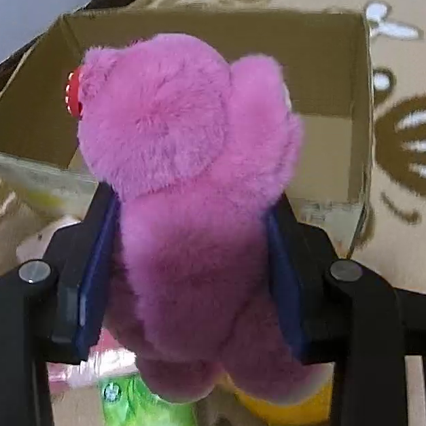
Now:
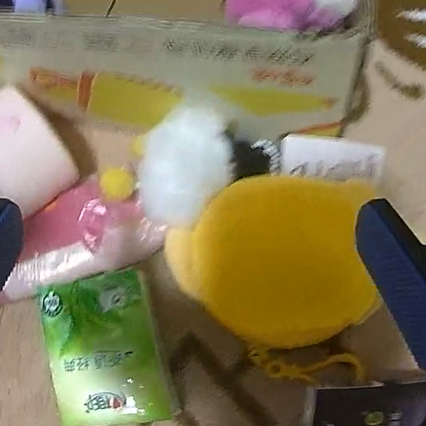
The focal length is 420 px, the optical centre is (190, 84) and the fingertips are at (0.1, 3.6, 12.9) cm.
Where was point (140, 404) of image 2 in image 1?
out of view
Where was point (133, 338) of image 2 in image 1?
[178, 419]
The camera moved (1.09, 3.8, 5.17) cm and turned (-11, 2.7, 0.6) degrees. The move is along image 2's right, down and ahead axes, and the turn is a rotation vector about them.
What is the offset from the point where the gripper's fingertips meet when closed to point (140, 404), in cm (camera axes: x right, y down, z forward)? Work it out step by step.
Match in image 1: out of view, so can't triangulate
Depth: about 13.7 cm
Right of the camera: about -2.1 cm
Down from the camera: about 13.4 cm
From the fingertips = (right, down, depth) - fingertips = (-2.1, 13.4, 13.7) - (0.1, 3.6, 12.9) = (-2.2, 9.8, 0.8) cm
Would closing now pinch that exact spot? no
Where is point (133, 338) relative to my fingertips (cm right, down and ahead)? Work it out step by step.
Match in image 1: (178, 419)
Lens distortion: too large to triangulate
Depth: about 15.5 cm
Right of the camera: about -2.4 cm
Down from the camera: about 10.9 cm
From the fingertips = (right, down, depth) - fingertips = (-2.4, 10.9, 15.5) - (0.1, 3.6, 12.9) = (-2.5, 7.3, 2.6) cm
Would closing now pinch that exact spot? no
